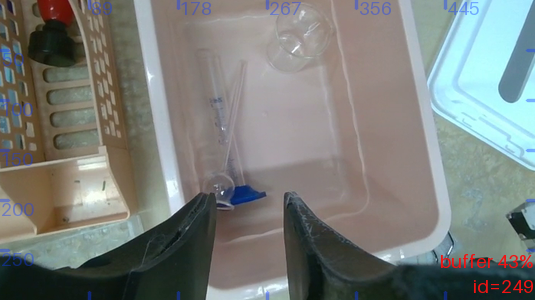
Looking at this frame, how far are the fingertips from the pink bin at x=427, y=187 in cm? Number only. 18.4
